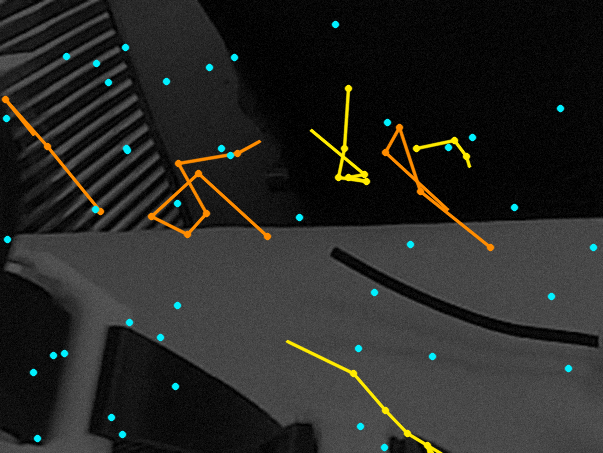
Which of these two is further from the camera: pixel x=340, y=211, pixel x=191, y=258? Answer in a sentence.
Checking pixel x=340, y=211 against pixel x=191, y=258, the farther from the camera turns out to be pixel x=340, y=211.
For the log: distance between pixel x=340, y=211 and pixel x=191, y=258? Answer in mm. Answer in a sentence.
Measured in 3D, the distance from pixel x=340, y=211 to pixel x=191, y=258 is 377 mm.
